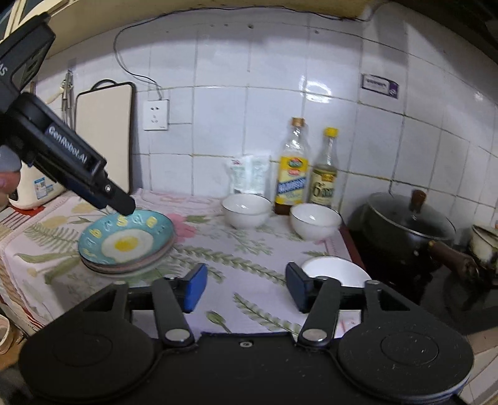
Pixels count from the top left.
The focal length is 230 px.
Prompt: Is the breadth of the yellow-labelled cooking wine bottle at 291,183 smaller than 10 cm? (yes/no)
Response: yes

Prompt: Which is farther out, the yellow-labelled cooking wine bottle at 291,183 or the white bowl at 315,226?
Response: the yellow-labelled cooking wine bottle

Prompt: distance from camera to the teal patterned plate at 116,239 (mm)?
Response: 426 mm

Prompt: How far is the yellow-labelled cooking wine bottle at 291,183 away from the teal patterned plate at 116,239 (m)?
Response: 0.441 m

